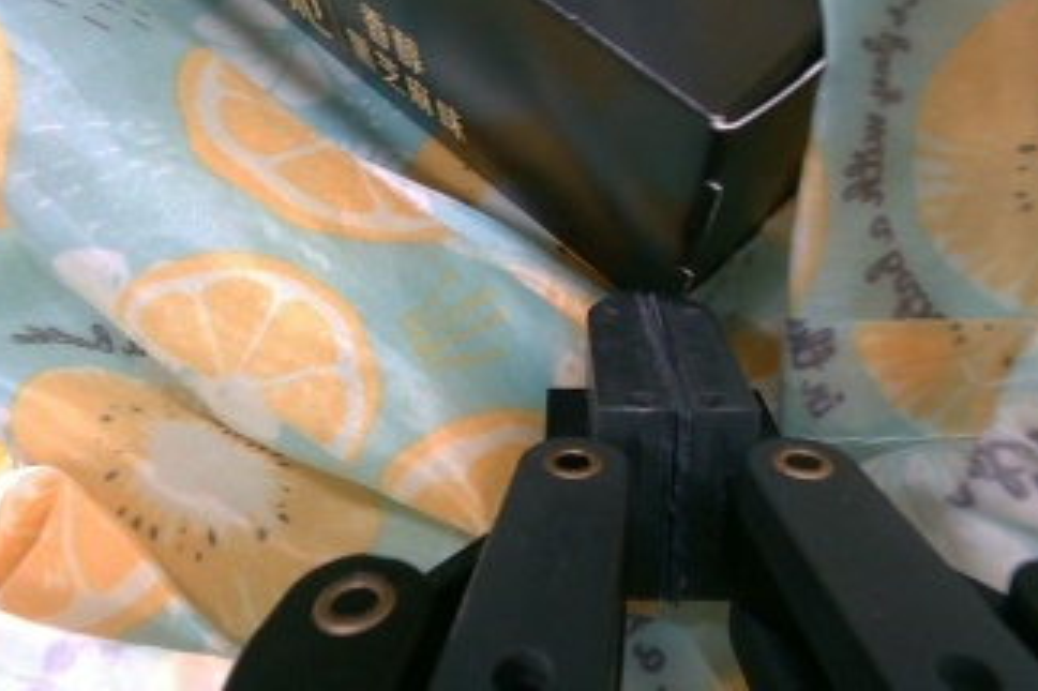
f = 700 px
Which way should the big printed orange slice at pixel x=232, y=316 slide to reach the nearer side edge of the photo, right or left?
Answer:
Left
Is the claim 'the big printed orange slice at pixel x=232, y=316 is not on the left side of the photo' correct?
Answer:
No
